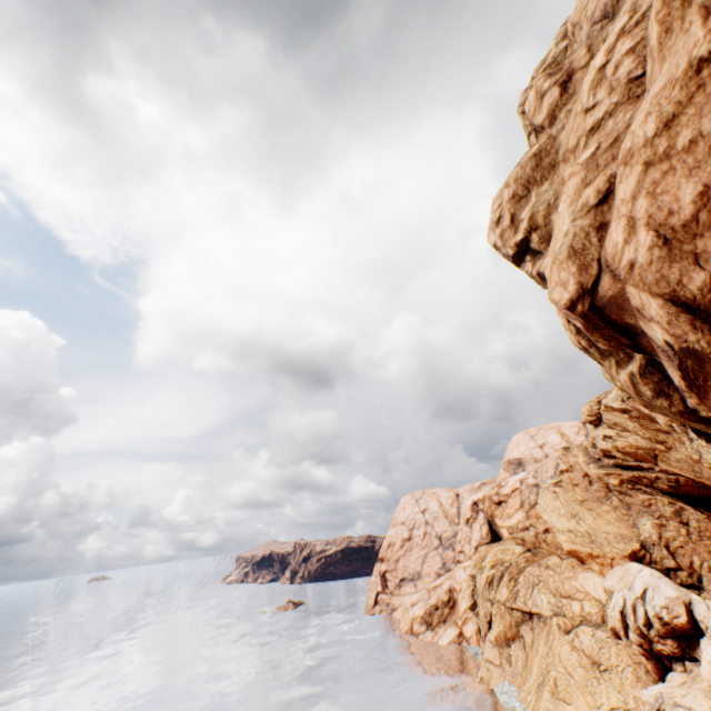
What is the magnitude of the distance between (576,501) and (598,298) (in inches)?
2255

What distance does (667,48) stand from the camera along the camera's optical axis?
4.38m

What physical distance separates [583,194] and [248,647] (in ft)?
317

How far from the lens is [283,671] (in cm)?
5950

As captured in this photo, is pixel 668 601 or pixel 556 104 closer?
pixel 556 104

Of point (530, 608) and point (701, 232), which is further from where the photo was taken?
point (530, 608)

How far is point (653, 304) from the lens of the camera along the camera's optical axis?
4570 millimetres

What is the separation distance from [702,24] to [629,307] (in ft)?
10.5

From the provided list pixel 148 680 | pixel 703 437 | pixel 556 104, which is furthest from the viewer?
pixel 148 680

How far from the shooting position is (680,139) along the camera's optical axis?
13.6ft

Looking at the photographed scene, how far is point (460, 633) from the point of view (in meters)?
63.3

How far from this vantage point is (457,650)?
2350 inches

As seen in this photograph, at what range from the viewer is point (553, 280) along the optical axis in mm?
6387

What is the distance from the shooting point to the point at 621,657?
38656mm

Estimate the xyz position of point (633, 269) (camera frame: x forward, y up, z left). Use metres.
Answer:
(4.75, 1.15, -3.72)

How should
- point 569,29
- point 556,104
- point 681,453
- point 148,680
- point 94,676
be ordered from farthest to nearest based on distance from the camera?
point 94,676, point 148,680, point 681,453, point 569,29, point 556,104

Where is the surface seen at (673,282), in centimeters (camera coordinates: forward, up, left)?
(423, 87, -379)

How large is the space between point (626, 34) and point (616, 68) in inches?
22.4

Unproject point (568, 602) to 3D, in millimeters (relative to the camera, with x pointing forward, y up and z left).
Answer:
(46250, -32158, -27678)

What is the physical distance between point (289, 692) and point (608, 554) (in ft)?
159

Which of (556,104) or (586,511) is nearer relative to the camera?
(556,104)

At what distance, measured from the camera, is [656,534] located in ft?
128

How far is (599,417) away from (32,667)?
122339 mm
